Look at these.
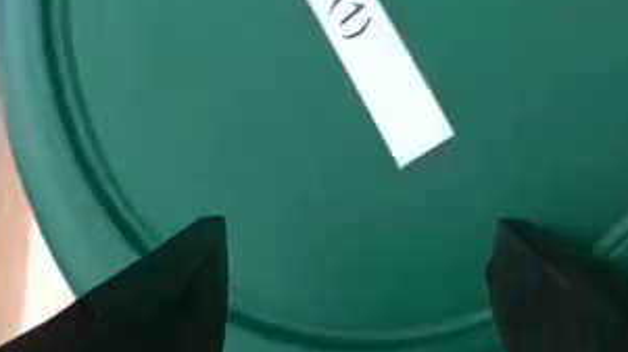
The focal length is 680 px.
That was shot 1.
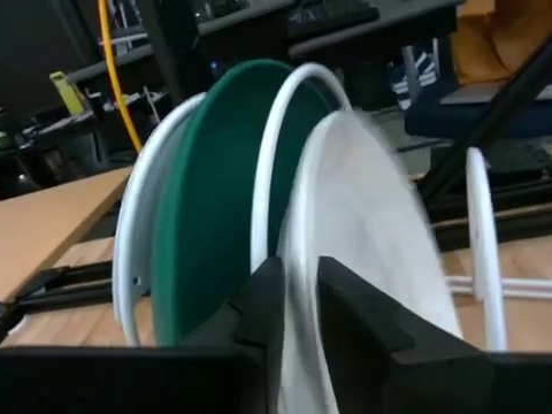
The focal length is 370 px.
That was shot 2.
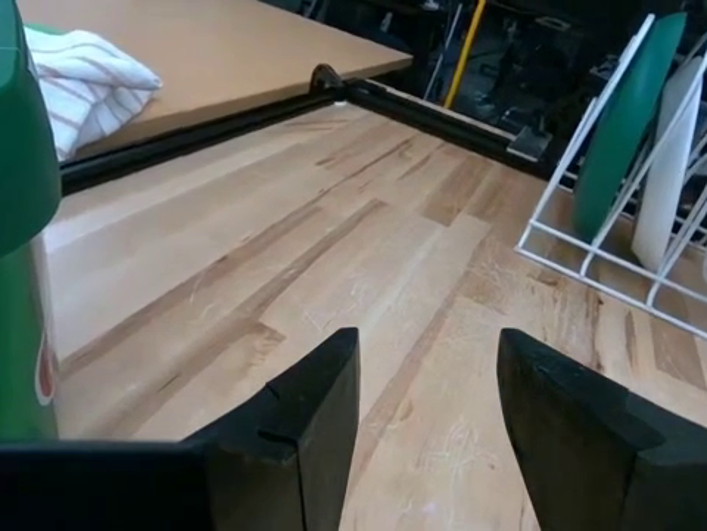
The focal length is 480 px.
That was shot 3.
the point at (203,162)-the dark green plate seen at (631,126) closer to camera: dark green plate seen at (631,126)
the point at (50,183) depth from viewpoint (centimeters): 10.6
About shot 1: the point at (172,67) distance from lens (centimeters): 14.9
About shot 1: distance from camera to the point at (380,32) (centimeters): 12.5
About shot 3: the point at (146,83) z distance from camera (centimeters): 58.4
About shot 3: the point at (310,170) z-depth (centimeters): 55.6
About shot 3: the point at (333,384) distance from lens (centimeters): 7.5
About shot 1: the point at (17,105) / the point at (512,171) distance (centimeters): 12.3
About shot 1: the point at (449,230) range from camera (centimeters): 11.8
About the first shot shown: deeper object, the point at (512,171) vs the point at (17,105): point at (17,105)
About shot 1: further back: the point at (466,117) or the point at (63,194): point at (63,194)
